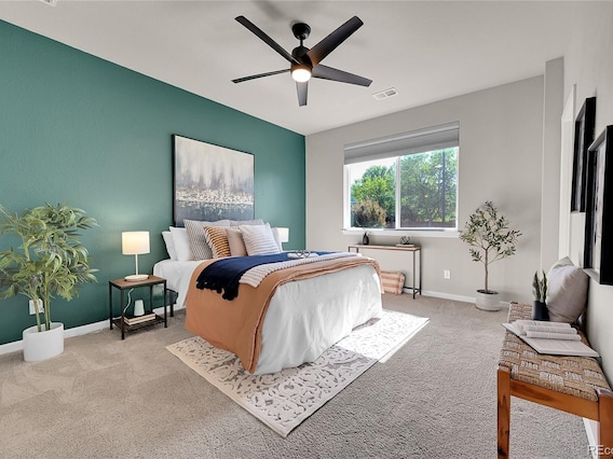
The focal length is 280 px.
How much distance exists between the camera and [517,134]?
344 centimetres

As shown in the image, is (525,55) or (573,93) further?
(525,55)

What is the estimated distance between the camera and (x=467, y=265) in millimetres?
3831

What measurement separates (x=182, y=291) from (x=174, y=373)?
1023 mm

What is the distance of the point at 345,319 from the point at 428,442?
49.5 inches

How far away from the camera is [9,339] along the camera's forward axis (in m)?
2.51

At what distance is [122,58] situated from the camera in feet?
9.84

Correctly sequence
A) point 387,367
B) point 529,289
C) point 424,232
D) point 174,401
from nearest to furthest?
point 174,401, point 387,367, point 529,289, point 424,232

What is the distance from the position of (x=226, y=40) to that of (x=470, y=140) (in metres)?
3.21

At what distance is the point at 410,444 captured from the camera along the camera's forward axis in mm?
1406

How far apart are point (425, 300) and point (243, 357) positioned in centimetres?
286

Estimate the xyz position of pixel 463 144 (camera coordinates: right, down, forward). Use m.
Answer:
(2.15, -1.16, 3.83)

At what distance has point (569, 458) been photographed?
1.30 metres

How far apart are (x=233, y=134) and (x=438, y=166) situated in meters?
3.10

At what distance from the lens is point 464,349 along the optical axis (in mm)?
2415

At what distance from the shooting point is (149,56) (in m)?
2.93

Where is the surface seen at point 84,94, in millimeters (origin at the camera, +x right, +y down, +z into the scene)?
(-2235, -1368, 2907)

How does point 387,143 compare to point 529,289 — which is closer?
point 529,289

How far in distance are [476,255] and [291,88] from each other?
317 cm

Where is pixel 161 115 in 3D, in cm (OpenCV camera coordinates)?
(-176, -139, 349)

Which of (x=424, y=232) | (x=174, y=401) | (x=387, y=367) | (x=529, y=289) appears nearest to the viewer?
(x=174, y=401)

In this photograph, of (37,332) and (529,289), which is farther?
(529,289)

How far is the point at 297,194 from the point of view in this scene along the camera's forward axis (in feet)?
18.0
